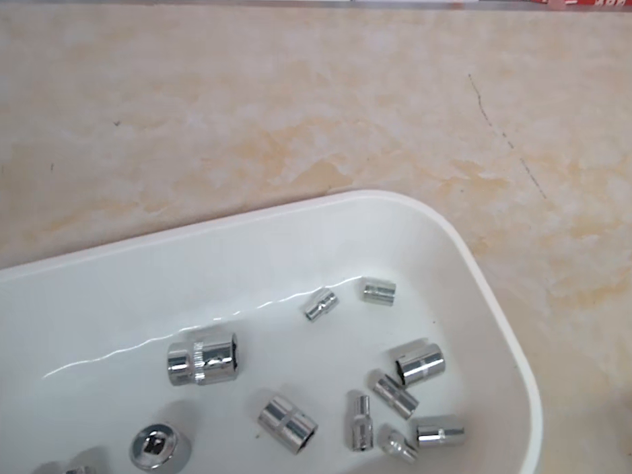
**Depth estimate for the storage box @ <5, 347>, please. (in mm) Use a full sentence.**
The storage box @ <5, 347> appears at a camera distance of 247 millimeters.

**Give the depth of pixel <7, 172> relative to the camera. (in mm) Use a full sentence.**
Looking through the camera, pixel <7, 172> is about 349 millimeters away.

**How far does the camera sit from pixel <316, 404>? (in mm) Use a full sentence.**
Pixel <316, 404> appears at a camera distance of 255 millimeters.

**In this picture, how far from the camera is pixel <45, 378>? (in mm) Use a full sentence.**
The image puts pixel <45, 378> at a depth of 265 millimeters.

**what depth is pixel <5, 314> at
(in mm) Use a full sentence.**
In camera coordinates, pixel <5, 314> has a depth of 236 millimeters.

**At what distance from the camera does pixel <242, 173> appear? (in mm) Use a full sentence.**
Pixel <242, 173> is at a depth of 349 millimeters.

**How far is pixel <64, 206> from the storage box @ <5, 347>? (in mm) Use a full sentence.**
A straight line from pixel <64, 206> to the storage box @ <5, 347> would be 108 millimeters long.

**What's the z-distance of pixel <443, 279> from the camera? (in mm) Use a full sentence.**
Pixel <443, 279> sits 252 millimeters from the camera.

